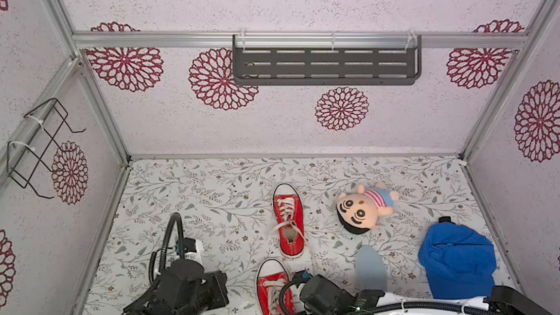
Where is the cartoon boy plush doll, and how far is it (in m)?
(358, 211), 0.987 m
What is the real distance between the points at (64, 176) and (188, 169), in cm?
36.8
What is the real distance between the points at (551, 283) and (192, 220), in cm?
96.3
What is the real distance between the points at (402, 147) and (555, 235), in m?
0.525
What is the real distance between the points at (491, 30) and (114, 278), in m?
1.188
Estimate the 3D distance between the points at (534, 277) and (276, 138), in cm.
84.9
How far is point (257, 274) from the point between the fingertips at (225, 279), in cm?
14.4
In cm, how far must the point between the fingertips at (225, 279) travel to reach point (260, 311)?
14.9
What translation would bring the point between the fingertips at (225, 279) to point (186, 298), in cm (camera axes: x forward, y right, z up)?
-20.6, -3.2, 1.9
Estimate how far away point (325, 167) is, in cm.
121.6
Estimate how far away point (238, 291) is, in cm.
93.3
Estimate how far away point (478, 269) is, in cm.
94.0
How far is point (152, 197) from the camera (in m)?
1.130
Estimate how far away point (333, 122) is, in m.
1.194
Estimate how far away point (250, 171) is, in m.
1.203
